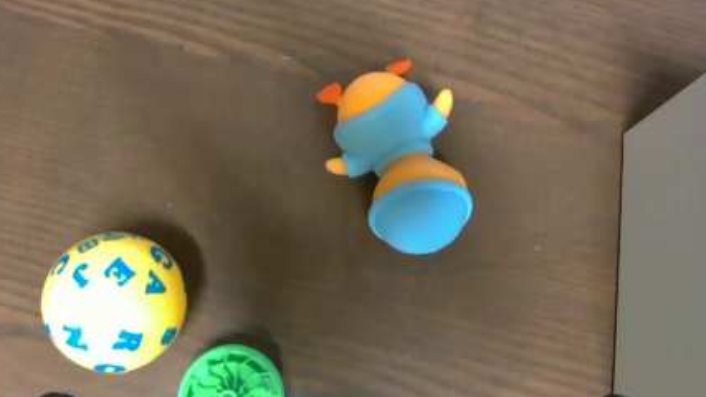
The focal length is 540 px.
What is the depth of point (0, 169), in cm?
30.7
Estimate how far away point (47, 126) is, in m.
0.316
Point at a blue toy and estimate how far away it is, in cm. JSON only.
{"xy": [391, 124], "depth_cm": 28.4}
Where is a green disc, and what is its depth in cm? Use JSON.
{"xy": [232, 392], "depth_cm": 25.8}
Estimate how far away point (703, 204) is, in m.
0.255
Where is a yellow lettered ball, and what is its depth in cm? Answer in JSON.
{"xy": [114, 293], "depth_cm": 23.3}
